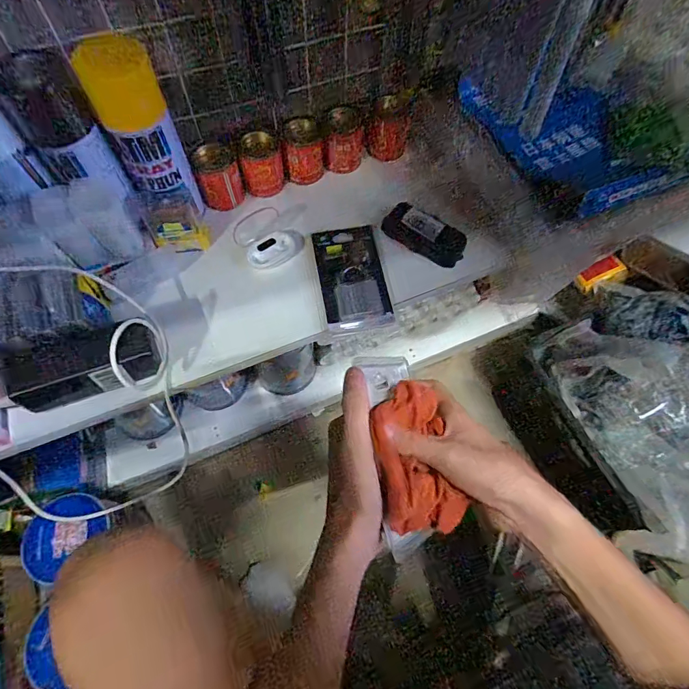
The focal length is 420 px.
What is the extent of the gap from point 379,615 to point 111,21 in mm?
640

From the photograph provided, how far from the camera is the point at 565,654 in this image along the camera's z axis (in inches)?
13.86

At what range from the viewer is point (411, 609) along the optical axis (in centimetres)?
39.8

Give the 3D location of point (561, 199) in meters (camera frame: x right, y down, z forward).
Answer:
(0.354, -0.236, 0.680)

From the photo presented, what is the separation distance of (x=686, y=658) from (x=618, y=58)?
68.5 centimetres

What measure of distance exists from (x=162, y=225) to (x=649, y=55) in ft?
2.21

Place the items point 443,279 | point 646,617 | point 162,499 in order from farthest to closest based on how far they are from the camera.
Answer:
1. point 162,499
2. point 443,279
3. point 646,617

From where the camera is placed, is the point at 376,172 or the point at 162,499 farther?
the point at 162,499

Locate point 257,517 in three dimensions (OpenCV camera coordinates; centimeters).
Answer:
(-15.2, 30.2, 72.8)

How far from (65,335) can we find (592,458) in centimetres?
70.5

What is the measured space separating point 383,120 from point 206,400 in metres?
0.54

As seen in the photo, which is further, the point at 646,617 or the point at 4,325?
the point at 4,325

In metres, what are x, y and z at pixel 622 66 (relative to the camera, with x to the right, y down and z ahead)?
(0.383, -0.382, 0.574)

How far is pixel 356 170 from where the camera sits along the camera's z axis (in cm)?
60.6

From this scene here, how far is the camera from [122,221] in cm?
48.0

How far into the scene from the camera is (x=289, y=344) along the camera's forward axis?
499mm

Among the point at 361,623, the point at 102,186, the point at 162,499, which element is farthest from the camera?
the point at 162,499

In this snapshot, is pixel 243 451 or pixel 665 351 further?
pixel 243 451

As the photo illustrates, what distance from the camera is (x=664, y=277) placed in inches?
26.04

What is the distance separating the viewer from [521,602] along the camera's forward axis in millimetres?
379

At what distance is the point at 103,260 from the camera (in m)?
0.48

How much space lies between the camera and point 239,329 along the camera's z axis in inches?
19.69

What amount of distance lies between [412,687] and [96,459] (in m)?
0.56
